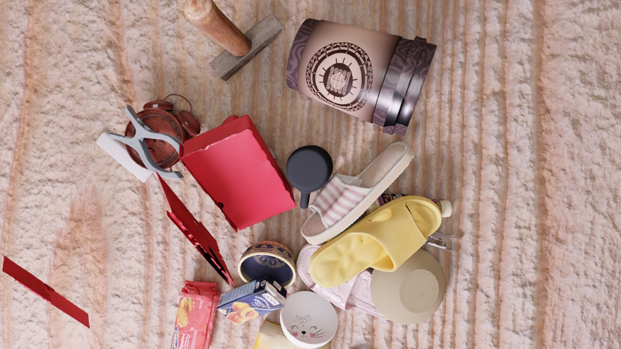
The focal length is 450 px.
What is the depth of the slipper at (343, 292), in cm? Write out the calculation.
Edge pixels: (297, 272), (384, 317)
Real size across the line of sight ≈ 19.1 cm
Apparent size = sqrt((384 - 297)^2 + (317 - 272)^2) = 98 px
Distance = focal length * real size / apparent size = 450 * 19.1 / 98 = 87.7 cm
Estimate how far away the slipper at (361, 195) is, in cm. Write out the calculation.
Edge pixels: (305, 240), (404, 141)
Real size across the line of sight ≈ 26.2 cm
Apparent size = sqrt((404 - 305)^2 + (240 - 141)^2) = 140 px
Distance = focal length * real size / apparent size = 450 * 26.2 / 140 = 84.2 cm
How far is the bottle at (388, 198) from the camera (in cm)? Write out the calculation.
Edge pixels: (371, 204), (452, 209)
Real size across the line of sight ≈ 15.4 cm
Apparent size = sqrt((452 - 371)^2 + (209 - 204)^2) = 81 px
Distance = focal length * real size / apparent size = 450 * 15.4 / 81 = 85.6 cm
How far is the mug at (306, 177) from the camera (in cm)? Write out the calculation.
Edge pixels: (306, 145), (306, 208)
Real size across the line of sight ≈ 11.9 cm
Apparent size = 208 - 145 = 63 px
Distance = focal length * real size / apparent size = 450 * 11.9 / 63 = 85.0 cm
